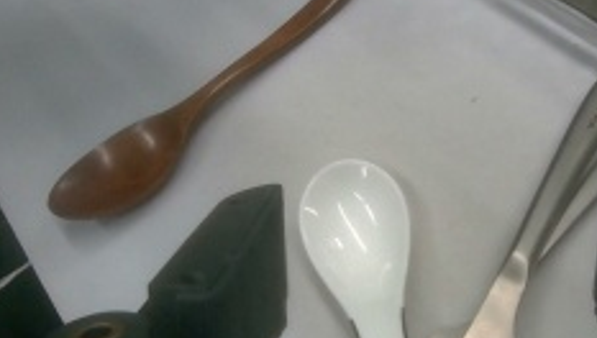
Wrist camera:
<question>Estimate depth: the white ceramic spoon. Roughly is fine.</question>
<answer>206mm</answer>
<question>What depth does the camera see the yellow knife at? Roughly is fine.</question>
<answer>I can't answer that: there isn't a yellow knife in the photo.</answer>
